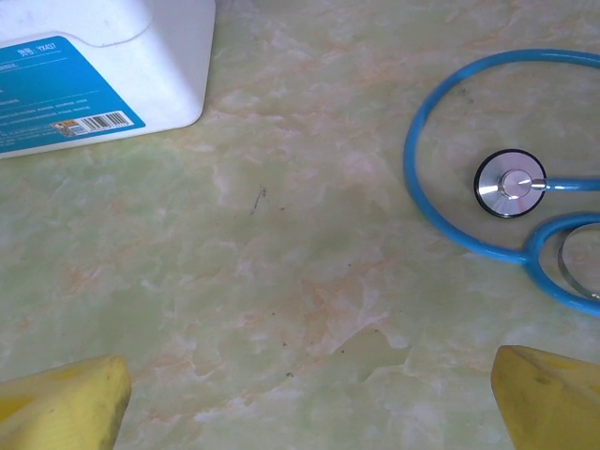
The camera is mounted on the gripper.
The direct distance between the blue stethoscope at pixel (x=441, y=94) and the white box at pixel (x=103, y=66) works out to 0.264 metres.
Looking through the camera, the white box at pixel (x=103, y=66) is about 0.269 metres away.
Between the blue stethoscope at pixel (x=441, y=94) and the surface at (x=510, y=302), the one that comes first in depth is the surface at (x=510, y=302).
The distance from the camera to the surface at (x=269, y=310) is 0.255 metres.
Measured from the camera, the surface at (x=289, y=128) is 0.322 metres away.
From where the picture was taken, the surface at (x=19, y=95) is about 0.292 metres away.
